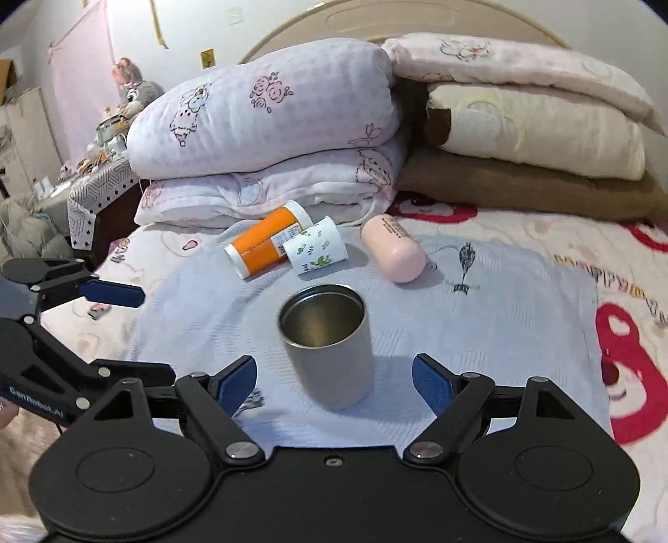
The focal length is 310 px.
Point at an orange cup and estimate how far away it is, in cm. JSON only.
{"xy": [256, 249], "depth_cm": 44.9}
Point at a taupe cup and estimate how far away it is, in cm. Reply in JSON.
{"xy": [323, 323], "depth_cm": 26.9}
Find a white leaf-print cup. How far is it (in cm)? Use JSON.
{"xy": [318, 246], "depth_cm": 43.0}
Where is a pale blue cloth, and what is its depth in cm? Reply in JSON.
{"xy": [522, 321], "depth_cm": 32.3}
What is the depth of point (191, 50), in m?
0.94
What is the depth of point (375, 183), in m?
0.52
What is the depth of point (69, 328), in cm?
44.8
